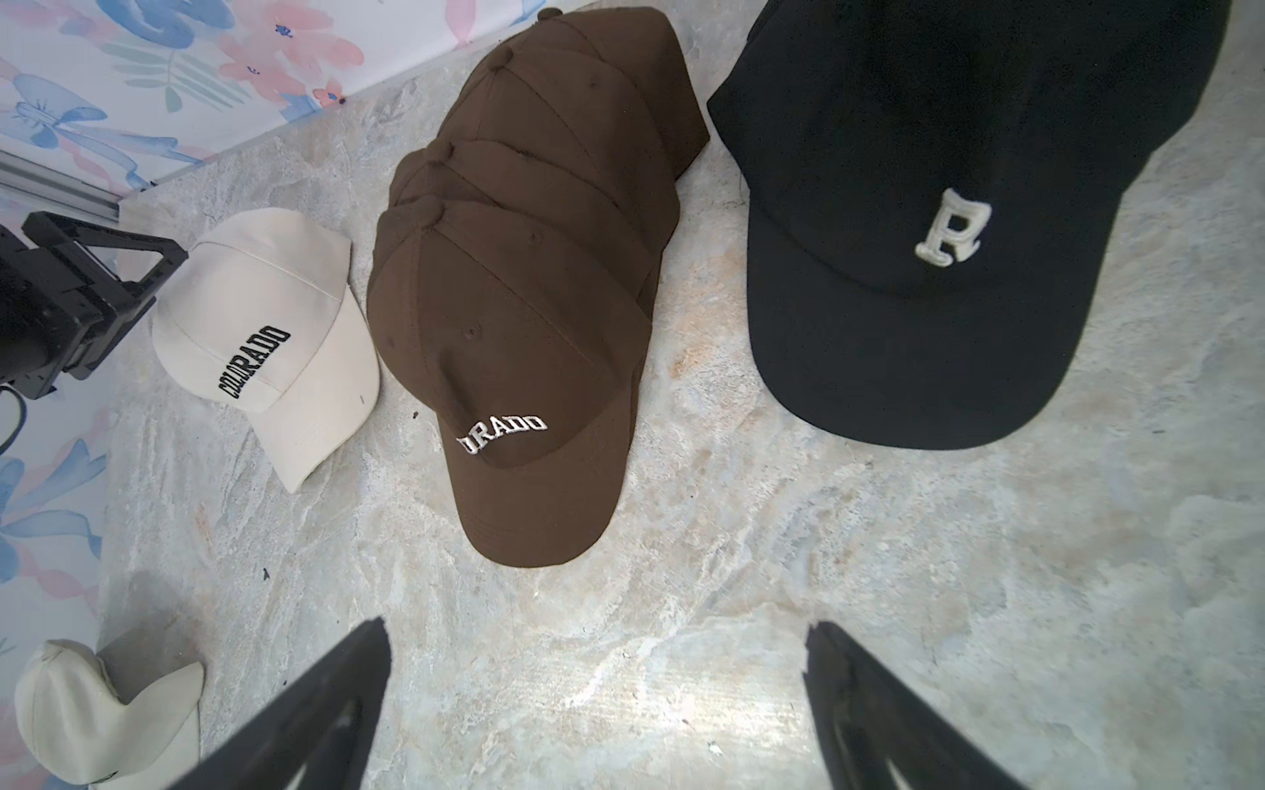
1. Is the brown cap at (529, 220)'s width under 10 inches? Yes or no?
Yes.
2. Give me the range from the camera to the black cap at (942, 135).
7.5 inches.
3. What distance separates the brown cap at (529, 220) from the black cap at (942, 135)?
7.4 inches.
